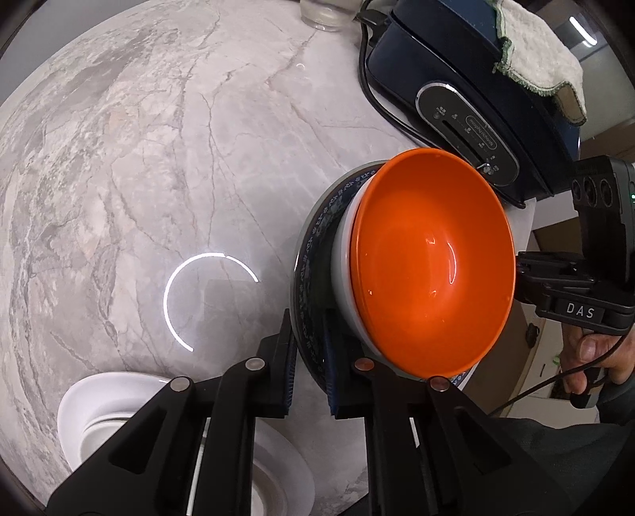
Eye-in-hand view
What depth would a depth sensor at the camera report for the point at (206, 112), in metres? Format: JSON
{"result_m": 0.176}
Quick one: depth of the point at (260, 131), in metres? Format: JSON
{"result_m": 0.192}
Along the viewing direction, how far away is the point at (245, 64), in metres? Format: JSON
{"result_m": 0.191}
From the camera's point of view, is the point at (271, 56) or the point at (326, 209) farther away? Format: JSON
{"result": "point at (271, 56)"}
